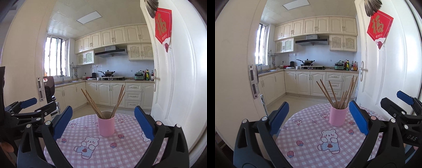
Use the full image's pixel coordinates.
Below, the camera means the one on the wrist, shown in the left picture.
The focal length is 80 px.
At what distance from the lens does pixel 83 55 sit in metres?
2.62

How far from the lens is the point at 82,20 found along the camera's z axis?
1454 mm

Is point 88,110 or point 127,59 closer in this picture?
point 88,110

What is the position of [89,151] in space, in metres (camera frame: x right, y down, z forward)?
(-0.054, 0.269, 0.231)

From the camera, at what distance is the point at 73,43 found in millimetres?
2509

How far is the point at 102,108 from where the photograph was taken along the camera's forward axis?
2.16 metres

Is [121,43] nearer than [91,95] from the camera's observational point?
Yes

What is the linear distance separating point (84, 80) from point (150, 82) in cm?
185.9

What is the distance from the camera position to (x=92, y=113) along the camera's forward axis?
188.8cm

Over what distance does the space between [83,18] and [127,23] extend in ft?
3.78

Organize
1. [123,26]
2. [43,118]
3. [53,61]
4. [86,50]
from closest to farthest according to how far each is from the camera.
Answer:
[43,118] < [123,26] < [53,61] < [86,50]

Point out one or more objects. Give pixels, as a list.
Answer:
- window (55, 57)

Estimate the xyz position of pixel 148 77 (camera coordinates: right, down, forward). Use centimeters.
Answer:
(113.3, -15.5, 173.6)

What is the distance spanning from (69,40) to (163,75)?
288.8 centimetres

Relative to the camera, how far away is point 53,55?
1976mm

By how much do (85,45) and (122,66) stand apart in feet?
4.54

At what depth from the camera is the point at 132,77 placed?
222.0 centimetres

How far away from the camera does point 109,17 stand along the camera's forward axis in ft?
4.65
